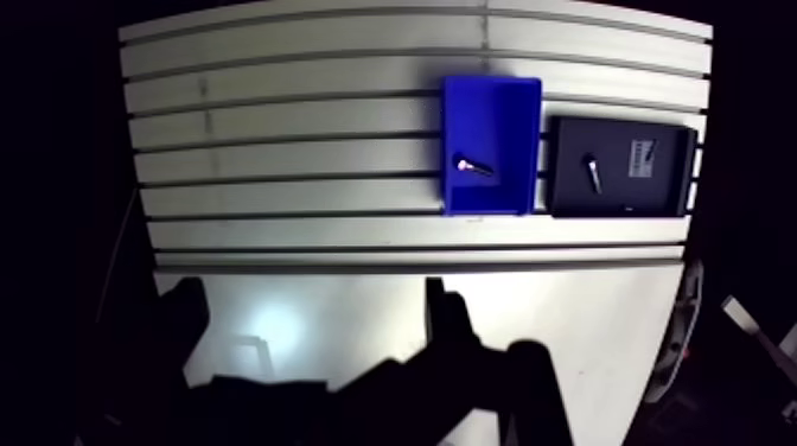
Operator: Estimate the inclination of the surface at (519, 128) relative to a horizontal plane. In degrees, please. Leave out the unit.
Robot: 80
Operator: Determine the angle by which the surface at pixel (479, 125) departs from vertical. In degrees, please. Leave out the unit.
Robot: 88
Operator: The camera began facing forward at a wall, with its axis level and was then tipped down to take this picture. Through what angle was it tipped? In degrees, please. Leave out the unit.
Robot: 70
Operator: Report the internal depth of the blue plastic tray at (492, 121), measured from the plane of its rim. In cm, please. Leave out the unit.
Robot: 7.4
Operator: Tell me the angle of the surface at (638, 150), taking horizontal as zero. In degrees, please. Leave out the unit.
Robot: 2
